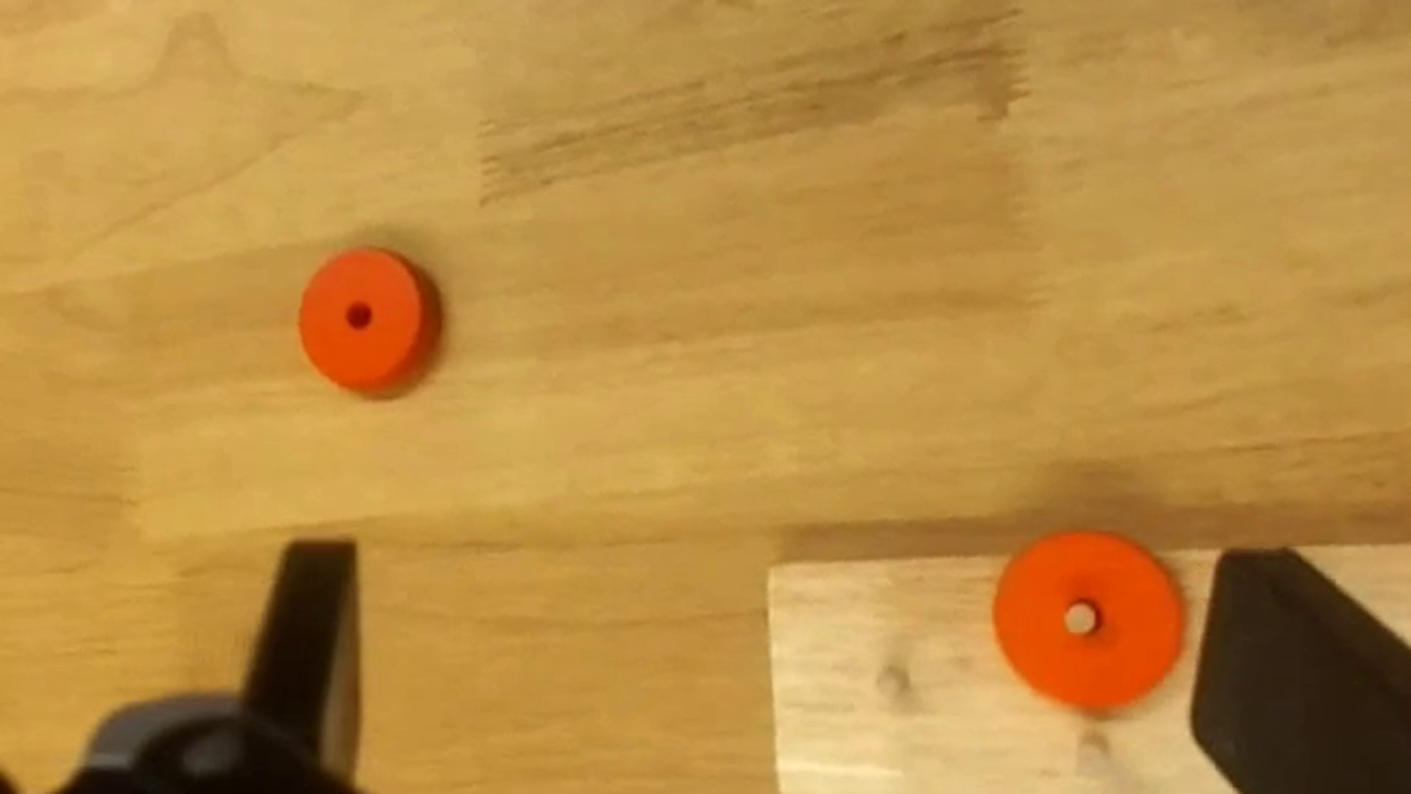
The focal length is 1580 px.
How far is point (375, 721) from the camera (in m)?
0.410
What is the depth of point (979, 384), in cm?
36.4
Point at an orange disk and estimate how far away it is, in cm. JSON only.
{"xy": [1082, 599], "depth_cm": 32.9}
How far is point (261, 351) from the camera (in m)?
0.432
